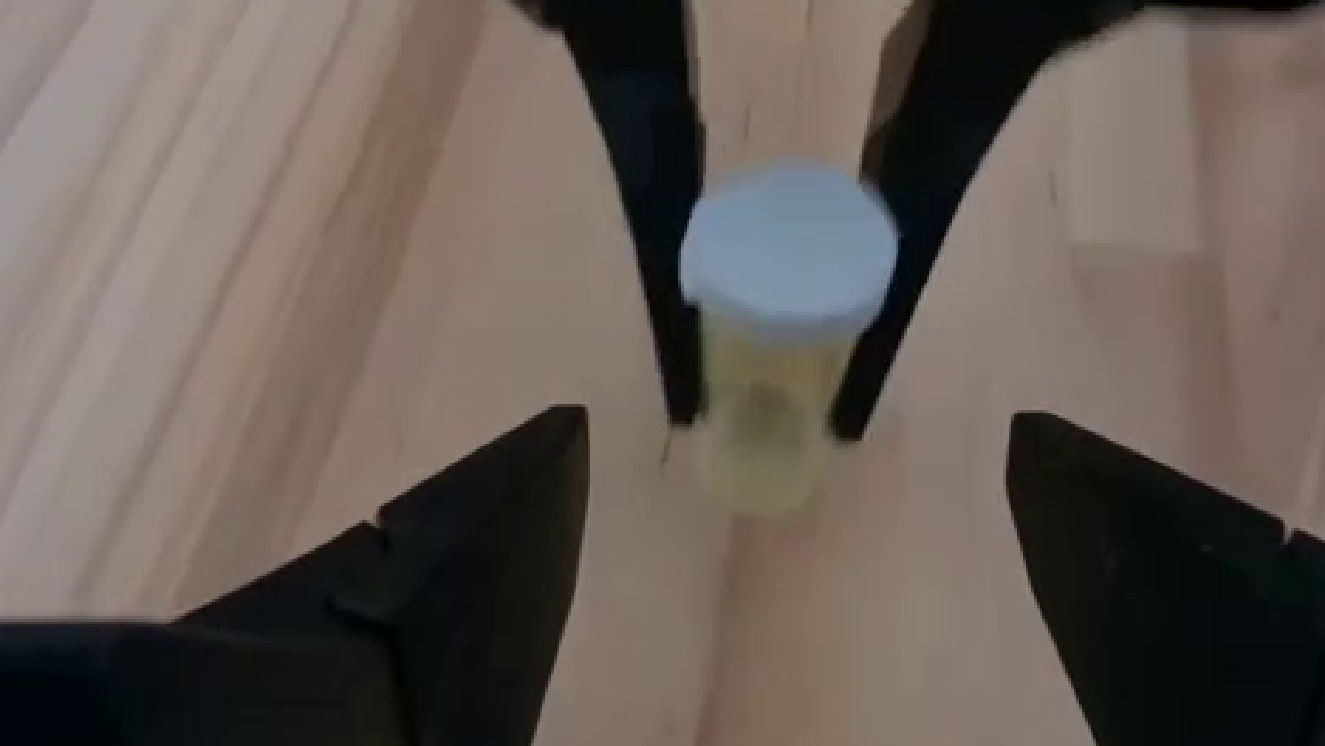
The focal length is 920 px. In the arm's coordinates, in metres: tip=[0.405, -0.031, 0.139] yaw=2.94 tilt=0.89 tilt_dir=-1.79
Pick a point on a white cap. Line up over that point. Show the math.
White cap: at (792, 227)
Going straight down, the gripper lands at: (764, 668)
Gap right in the image ≈ -0.003 m
Gap up in the image ≈ 0.028 m
Image right, in the arm's axes = (cos(yaw), sin(yaw)) = (cos(2.94), sin(2.94)) = (-0.980, 0.200)
Image up, in the arm's axes = (-sin(yaw), cos(yaw)) = (-0.200, -0.980)
Move = gap right × image right + gap up × image up = -0.003 × (-0.980, 0.200) + 0.028 × (-0.200, -0.980) = (-0.003, -0.028) m
Target = tip + move = (0.405, -0.031) + (-0.003, -0.028) = (0.402, -0.059) m
Distance to move = √((-0.003)² + (-0.028)²) = 0.028 m
Lined up before moving (within 0.02 m)? 0.028 ≥ 0.02, so no
